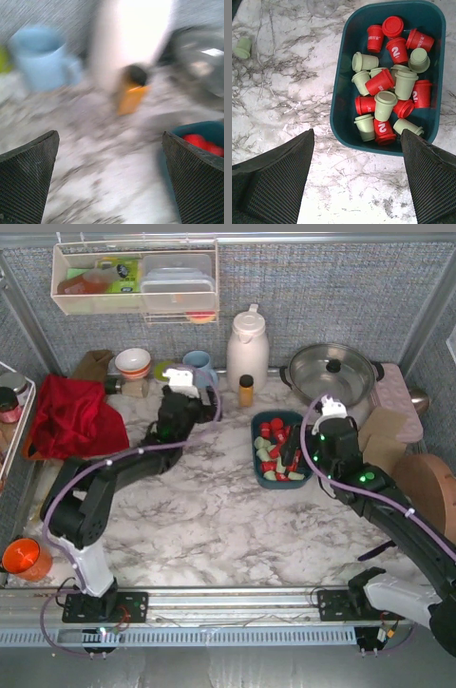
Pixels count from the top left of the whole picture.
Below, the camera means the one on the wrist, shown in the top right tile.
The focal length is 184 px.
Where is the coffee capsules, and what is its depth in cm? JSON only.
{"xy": [385, 105], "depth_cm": 28.1}
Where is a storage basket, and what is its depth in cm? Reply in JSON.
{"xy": [345, 117], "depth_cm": 33.4}
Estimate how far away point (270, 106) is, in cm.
41.7
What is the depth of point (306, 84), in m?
0.40
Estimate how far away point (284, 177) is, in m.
0.09
